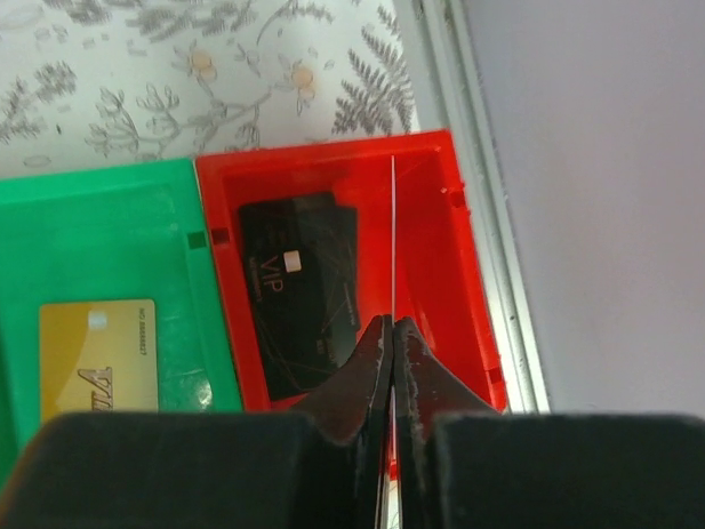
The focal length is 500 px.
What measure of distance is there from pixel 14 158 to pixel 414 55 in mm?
240

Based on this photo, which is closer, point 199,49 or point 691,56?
point 691,56

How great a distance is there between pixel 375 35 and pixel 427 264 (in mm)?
159

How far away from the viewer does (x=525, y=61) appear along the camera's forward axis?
296mm

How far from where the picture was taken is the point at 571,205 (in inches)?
11.24

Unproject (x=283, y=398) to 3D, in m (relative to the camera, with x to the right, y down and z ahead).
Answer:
(-0.038, 0.075, 0.281)

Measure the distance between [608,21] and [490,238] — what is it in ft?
0.504

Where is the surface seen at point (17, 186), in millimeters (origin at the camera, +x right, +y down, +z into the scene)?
(-128, -30, 200)

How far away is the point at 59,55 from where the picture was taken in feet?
0.906

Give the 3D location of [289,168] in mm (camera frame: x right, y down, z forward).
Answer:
(-28, -43, 226)

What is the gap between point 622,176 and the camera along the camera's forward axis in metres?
0.244

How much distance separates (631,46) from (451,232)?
122 mm

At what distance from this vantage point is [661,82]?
210mm

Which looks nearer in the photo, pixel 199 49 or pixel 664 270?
pixel 664 270

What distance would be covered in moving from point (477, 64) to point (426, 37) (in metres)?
0.041

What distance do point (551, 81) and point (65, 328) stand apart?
29.7 centimetres

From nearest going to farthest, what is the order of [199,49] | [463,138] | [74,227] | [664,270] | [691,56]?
[691,56], [664,270], [74,227], [199,49], [463,138]

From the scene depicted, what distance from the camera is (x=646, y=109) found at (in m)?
0.221

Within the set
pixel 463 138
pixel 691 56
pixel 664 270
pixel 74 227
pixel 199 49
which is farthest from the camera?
pixel 463 138

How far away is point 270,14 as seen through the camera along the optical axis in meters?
0.306

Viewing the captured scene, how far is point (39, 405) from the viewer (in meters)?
0.262

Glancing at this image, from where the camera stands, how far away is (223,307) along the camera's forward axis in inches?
8.41

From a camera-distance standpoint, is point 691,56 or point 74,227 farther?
point 74,227
